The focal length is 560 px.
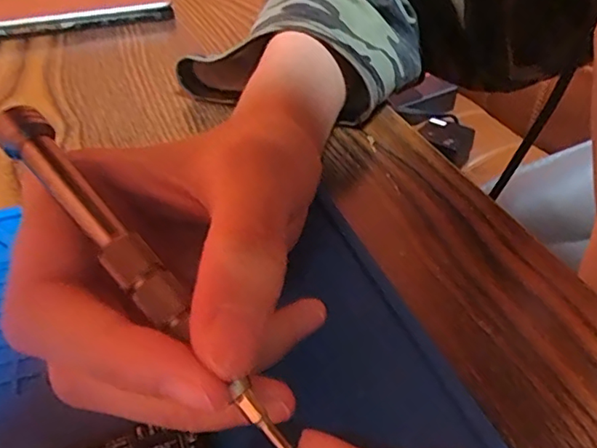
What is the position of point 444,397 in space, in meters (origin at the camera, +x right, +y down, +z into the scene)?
(0.044, 0.052, 0.162)

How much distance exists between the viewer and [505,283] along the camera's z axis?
20.1cm

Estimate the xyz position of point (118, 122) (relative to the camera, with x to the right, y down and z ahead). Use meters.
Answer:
(-0.094, -0.053, 0.307)

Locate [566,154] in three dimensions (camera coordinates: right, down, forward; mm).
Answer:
(270, -70, 535)

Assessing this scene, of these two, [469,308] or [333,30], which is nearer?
[469,308]

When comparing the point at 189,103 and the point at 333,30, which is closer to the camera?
the point at 333,30

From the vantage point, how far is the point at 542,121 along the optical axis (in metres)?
0.26

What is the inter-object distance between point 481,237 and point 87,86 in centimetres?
24.9

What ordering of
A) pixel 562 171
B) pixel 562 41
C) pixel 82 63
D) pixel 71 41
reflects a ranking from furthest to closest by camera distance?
pixel 562 171
pixel 71 41
pixel 82 63
pixel 562 41

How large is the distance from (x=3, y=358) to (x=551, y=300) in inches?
7.20

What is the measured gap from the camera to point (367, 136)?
29.1cm

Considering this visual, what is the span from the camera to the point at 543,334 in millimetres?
179

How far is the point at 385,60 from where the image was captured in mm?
297

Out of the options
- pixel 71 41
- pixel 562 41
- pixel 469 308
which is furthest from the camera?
pixel 71 41

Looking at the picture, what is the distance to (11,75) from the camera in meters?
0.36

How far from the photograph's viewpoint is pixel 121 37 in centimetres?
42.5

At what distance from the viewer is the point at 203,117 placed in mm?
313

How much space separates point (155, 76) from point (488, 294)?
0.26 metres

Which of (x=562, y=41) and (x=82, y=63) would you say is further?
(x=82, y=63)

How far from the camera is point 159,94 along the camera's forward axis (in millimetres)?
338

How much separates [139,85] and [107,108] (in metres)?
0.03

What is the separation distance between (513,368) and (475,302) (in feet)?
0.10

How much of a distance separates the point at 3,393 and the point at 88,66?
252 mm
